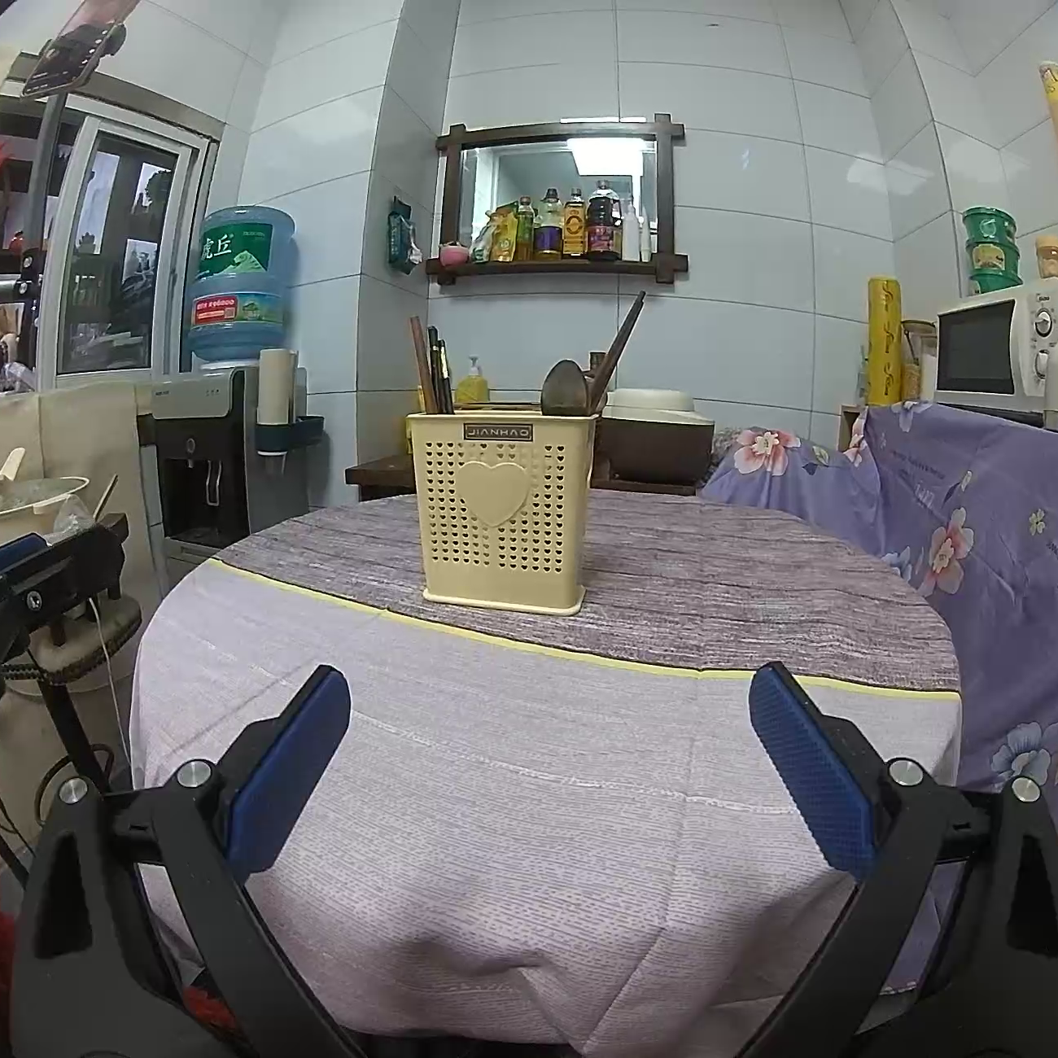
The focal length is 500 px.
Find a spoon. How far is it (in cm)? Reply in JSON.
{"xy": [563, 395], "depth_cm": 34.4}
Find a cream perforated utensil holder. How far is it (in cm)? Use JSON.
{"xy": [500, 479], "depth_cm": 36.8}
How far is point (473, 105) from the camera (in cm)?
123.1
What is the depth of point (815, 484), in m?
0.889
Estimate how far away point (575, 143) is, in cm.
122.9
